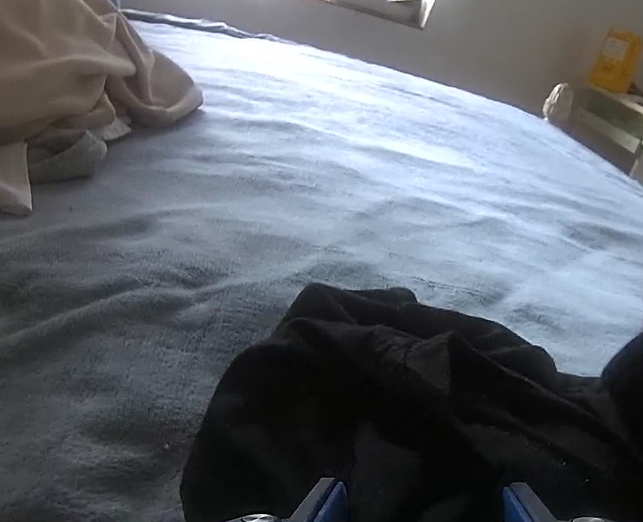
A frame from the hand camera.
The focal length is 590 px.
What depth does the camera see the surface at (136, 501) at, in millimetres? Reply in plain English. About 197 millimeters.
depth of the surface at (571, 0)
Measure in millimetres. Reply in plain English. It's about 2124 millimeters away.
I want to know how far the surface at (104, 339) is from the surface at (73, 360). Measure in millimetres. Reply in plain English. Approximately 23 millimeters.
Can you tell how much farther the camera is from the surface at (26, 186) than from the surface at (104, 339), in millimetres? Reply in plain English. by 137 millimeters
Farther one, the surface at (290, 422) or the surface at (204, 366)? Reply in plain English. My answer is the surface at (204, 366).
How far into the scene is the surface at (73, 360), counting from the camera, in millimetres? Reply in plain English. Around 251 millimeters.
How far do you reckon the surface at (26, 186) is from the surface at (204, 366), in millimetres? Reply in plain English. My estimate is 242 millimeters.
